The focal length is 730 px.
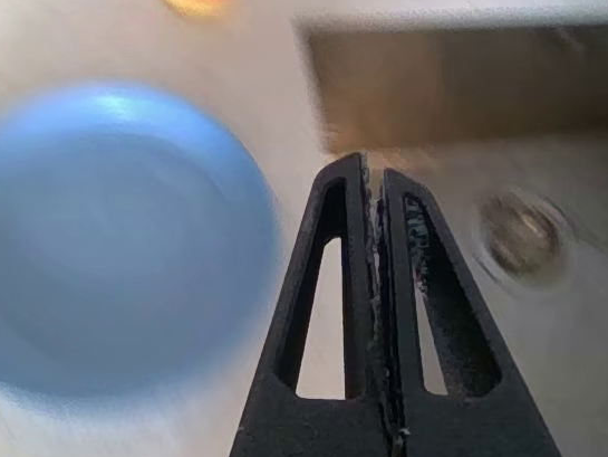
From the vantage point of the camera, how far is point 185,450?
40.3cm

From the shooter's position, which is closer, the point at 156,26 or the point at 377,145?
the point at 156,26

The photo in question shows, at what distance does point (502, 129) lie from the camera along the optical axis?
75.6cm

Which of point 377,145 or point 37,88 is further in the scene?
point 377,145

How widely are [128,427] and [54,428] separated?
40mm

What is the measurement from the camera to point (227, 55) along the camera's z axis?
532mm

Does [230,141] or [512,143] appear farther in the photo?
[512,143]

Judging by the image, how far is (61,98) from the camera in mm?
462

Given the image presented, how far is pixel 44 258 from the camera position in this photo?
43.1cm

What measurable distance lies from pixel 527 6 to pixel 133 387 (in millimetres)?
444

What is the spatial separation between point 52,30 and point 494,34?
14.04 inches

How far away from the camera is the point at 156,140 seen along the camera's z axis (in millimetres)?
481

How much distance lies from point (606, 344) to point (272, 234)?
0.432 metres

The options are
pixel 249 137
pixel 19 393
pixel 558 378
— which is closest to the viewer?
pixel 19 393

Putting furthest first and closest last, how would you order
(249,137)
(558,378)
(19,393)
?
(558,378), (249,137), (19,393)

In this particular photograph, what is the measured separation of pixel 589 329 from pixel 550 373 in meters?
0.067

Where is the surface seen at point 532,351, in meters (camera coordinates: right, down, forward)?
(0.222, 0.119, 0.712)

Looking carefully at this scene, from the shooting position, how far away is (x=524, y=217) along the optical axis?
77.2 cm

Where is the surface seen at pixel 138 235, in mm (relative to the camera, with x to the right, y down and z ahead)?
(-102, 4, 451)

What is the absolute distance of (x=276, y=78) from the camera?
531 mm

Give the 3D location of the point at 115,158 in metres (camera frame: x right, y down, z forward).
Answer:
(-0.121, -0.045, 0.470)

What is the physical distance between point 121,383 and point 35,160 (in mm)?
151

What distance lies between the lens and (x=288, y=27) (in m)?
0.554
